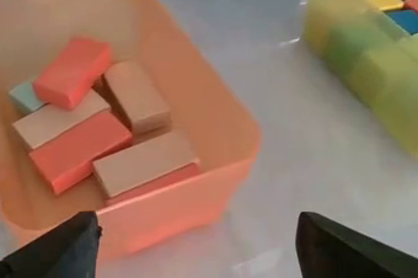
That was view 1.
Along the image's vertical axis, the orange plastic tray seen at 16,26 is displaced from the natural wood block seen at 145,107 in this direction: up.
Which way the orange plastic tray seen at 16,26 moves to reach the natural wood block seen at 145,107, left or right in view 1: right.
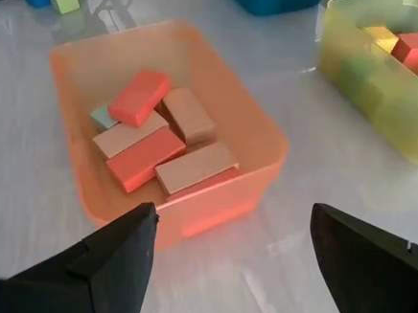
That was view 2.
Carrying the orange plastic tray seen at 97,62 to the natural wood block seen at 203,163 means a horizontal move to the right in the frame.
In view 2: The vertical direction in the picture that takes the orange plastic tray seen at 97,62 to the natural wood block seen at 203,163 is down.
